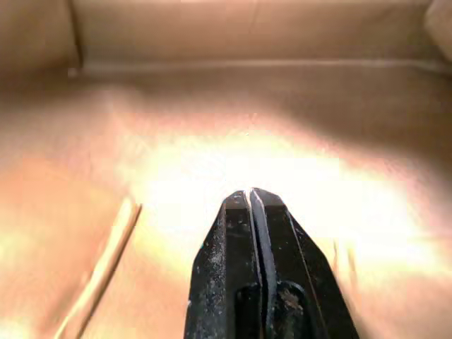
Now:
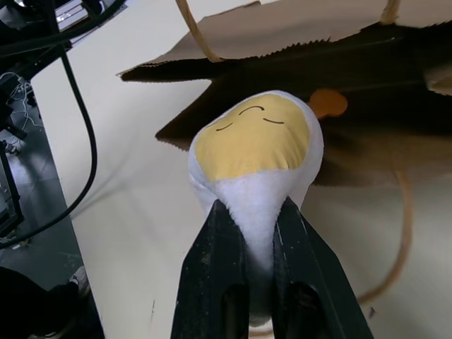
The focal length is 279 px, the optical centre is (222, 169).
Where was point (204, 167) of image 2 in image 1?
moved
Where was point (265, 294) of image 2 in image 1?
on the gripper
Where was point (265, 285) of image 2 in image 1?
on the gripper
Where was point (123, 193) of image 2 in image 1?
out of view
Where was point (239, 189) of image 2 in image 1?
moved
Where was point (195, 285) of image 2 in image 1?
on the gripper
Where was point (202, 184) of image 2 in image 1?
moved
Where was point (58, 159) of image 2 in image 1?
out of view
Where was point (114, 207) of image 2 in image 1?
out of view
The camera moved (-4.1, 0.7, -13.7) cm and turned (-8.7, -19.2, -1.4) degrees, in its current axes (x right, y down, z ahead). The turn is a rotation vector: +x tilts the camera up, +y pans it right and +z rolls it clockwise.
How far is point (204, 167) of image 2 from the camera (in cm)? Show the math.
Match in image 1: it moved, so can't triangulate
Depth ~ 9.0 cm
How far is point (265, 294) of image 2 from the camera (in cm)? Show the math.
Match in image 1: it moves with the camera, so can't triangulate
Depth ~ 6.8 cm
